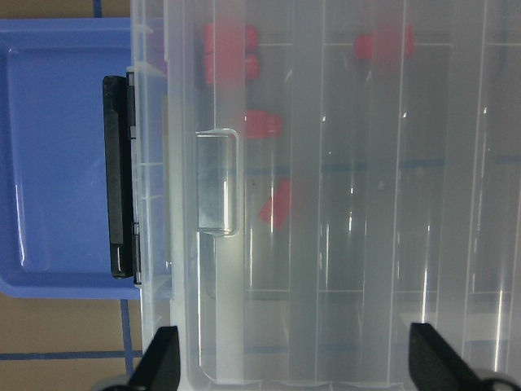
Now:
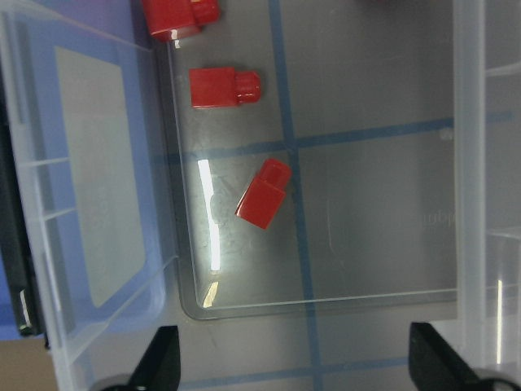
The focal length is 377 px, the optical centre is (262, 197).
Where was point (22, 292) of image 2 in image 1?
[118, 247]
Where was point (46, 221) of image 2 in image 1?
[149, 200]
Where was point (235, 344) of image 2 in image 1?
[247, 321]
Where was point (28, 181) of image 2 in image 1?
[141, 174]
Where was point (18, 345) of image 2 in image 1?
[77, 308]
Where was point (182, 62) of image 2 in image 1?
[228, 104]
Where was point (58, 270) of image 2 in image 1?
[151, 232]
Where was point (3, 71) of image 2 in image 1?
[137, 108]
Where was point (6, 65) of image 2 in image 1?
[138, 105]
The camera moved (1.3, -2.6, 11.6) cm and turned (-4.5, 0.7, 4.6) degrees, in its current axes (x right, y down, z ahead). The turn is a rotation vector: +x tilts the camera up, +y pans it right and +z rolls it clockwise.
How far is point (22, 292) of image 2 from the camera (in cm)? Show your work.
Match in image 1: (118, 247)
Lens distortion: small
Corrected for the turn = (118, 247) rotated by (4.5, -0.7, -4.6) degrees = (117, 229)
Parallax in x = 117 - 22 = 95 px
Pixels from centre = 117 - 262 = -145 px
Depth = (focal length * move right - pixels from centre * move ahead) / parallax = (377 * 1.3 - (-145) * 11.6) / 95 = (490.1 - (-1682)) / 95 = 2172.1 / 95 = 22.9 cm
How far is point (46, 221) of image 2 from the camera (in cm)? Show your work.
Match in image 1: (149, 200)
Lens distortion: small
Corrected for the turn = (149, 200) rotated by (4.5, -0.7, -4.6) degrees = (143, 180)
Parallax in x = 143 - 46 = 97 px
Pixels from centre = 143 - 262 = -119 px
Depth = (focal length * move right - pixels from centre * move ahead) / parallax = (377 * 1.3 - (-119) * 11.6) / 97 = (490.1 - (-1380.4)) / 97 = 1870.5 / 97 = 19.3 cm
